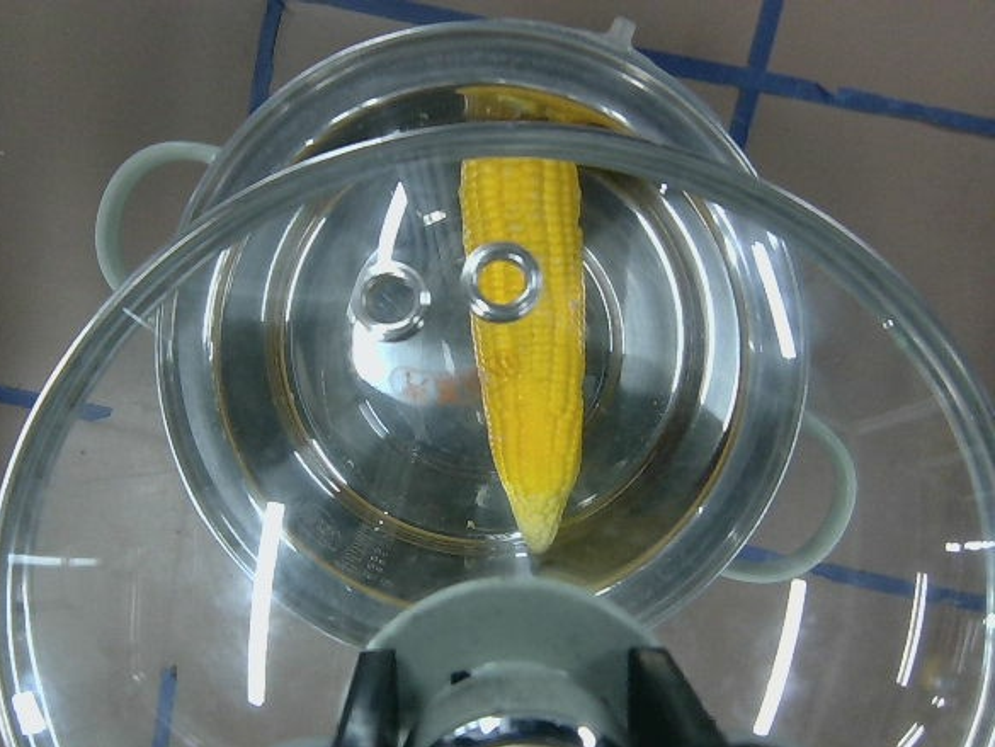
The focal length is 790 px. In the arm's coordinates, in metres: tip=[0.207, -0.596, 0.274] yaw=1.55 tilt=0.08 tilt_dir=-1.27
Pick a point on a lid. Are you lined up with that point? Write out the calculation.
Lid: at (153, 647)
Spot straight below the gripper: (514, 698)
Offset right in the image ≈ -0.182 m
Offset up in the image ≈ -0.086 m, ignoring height (the point only appears above the landing spot because of the viewpoint)
Image right, in the arm's axes = (cos(yaw), sin(yaw)) = (cos(1.55), sin(1.55)) = (0.021, 1.000)
Image up, in the arm's axes = (-sin(yaw), cos(yaw)) = (-1.000, 0.021)
Move = offset right × image right + offset up × image up = -0.182 × (0.021, 1.000) + (-0.086) × (-1.000, 0.021) = (0.082, -0.184) m
Target = tip + move = (0.207, -0.596) + (0.082, -0.184) = (0.289, -0.780) m
Length of the move = √(0.082² + (-0.184)²) = 0.201 m
Lined up (within 0.02 m)? 0.201 ≥ 0.02, so no
